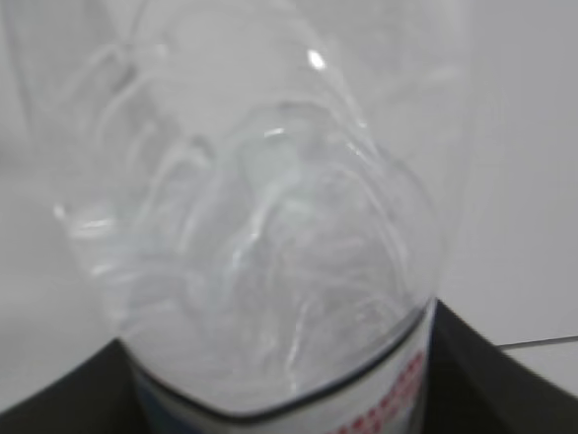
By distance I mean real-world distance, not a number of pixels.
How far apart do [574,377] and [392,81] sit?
0.684 ft

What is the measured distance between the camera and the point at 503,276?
12.11 inches

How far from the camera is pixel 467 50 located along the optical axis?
0.305 meters

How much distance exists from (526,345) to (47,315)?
27.0cm

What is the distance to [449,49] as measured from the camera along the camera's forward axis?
304 mm

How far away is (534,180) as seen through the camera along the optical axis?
0.294 meters

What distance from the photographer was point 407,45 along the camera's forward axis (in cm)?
30.0

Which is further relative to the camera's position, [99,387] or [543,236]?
[543,236]

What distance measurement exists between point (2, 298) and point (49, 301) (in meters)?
0.020

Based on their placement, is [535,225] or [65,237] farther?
[535,225]

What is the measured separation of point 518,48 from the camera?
11.55 inches

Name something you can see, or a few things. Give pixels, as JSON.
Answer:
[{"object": "bottle", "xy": [257, 208]}]

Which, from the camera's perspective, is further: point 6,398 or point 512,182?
point 512,182

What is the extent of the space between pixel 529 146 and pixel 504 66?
0.052m

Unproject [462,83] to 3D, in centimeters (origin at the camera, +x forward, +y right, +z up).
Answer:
(30.5, 11.0, 8.5)

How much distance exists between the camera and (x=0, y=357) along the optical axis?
204mm

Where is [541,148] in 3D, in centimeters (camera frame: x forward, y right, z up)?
(29.0, 15.3, 4.1)

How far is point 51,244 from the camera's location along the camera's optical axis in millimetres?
234
